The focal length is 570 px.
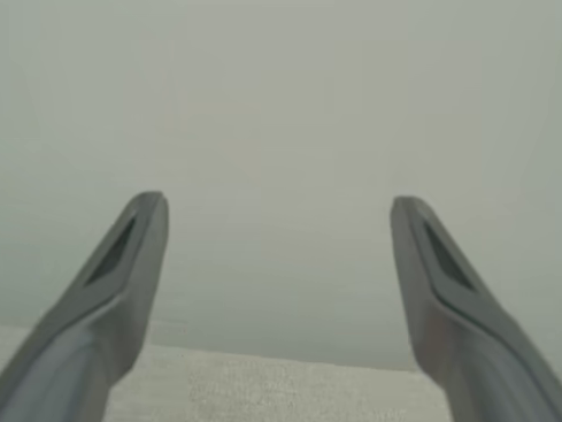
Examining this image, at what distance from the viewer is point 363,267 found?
0.614 metres

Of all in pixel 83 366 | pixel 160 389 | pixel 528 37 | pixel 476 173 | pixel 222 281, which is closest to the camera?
pixel 83 366

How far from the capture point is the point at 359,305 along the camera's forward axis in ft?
2.072

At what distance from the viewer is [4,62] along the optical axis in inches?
22.46

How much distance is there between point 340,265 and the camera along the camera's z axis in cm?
61.6

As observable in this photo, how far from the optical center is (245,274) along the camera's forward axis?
24.89 inches

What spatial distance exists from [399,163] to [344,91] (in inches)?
3.62

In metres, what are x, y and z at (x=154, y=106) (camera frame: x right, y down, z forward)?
(-0.130, -0.107, 0.570)

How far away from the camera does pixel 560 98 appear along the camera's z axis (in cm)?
52.7

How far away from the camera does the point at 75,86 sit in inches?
22.50

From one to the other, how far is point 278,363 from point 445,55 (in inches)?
12.33

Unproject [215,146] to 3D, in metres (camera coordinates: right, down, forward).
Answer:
(-0.068, -0.067, 0.580)

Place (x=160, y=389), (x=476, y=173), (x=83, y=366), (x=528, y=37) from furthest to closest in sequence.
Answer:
1. (x=476, y=173)
2. (x=528, y=37)
3. (x=160, y=389)
4. (x=83, y=366)

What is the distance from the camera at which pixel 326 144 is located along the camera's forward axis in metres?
0.567

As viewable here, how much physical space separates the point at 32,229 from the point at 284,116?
322mm

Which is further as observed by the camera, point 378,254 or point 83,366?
point 378,254

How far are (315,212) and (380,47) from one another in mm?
180

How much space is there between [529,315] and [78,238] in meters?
0.497

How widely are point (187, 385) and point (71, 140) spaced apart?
31.4 cm

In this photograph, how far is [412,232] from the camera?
9.8 cm

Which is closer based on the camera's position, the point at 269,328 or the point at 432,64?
the point at 432,64

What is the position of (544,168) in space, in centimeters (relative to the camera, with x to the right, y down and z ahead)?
(25.5, -4.2, 55.5)
